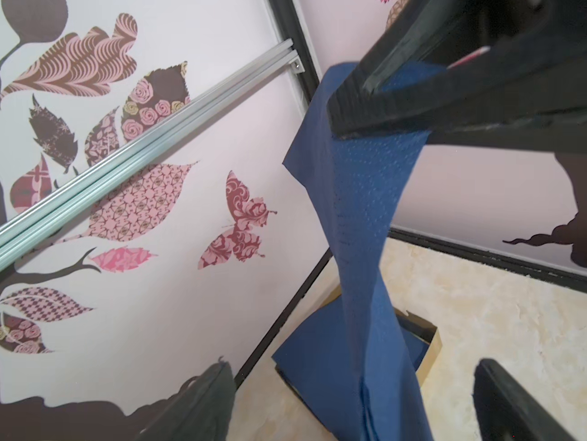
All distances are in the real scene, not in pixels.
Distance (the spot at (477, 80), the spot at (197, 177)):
52.6 cm
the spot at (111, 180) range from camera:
43.1 cm
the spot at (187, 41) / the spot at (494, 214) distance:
61.6 cm
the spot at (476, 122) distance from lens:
7.7 cm
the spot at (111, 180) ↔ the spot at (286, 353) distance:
35.9 cm
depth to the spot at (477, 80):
6.8 cm
